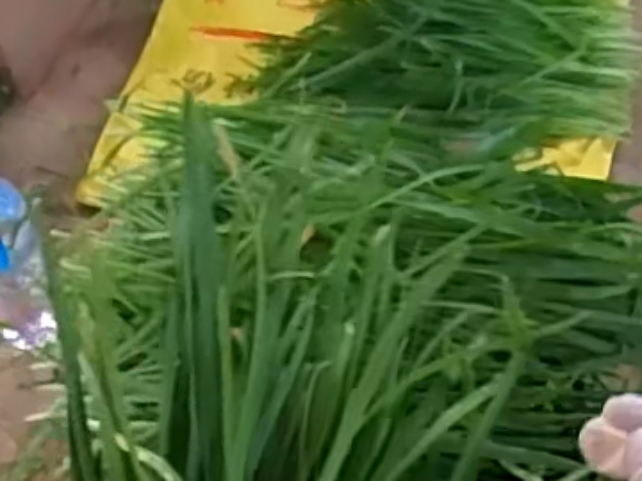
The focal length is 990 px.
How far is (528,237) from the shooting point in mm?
627

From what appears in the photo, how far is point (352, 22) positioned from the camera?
1243 mm

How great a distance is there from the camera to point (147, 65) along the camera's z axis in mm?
1262

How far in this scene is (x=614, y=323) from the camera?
0.632 metres

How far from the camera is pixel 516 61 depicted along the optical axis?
3.610ft

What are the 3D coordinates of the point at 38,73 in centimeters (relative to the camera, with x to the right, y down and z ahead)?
(-34.2, -20.0, 124.8)

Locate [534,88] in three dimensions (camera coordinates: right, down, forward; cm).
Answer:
(23.5, -16.6, 110.5)

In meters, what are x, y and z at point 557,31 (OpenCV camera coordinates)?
(0.259, -0.227, 1.102)

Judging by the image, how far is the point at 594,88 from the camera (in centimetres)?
110.6

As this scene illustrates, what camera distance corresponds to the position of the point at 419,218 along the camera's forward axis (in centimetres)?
62.4

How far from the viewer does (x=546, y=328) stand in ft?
2.046

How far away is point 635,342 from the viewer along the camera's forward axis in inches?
25.15
